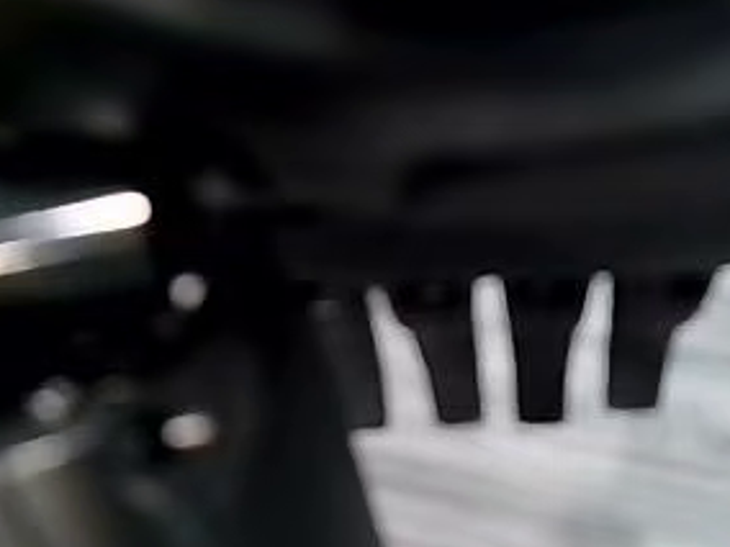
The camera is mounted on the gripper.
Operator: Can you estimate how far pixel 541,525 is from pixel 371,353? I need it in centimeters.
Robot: I'd say 53.0 centimetres.
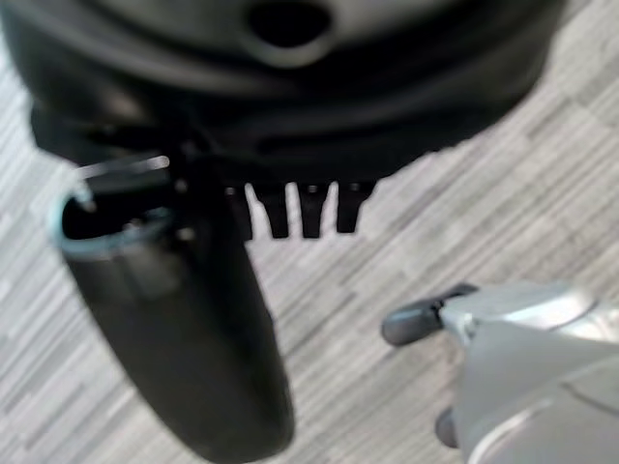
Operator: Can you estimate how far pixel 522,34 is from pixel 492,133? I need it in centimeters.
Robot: I'd say 60.9 centimetres.
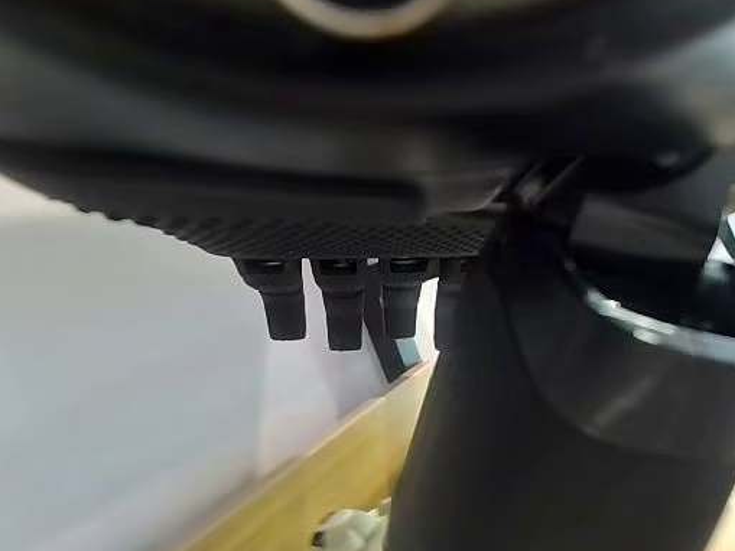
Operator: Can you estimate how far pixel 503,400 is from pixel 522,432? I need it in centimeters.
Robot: I'd say 0.5 centimetres.
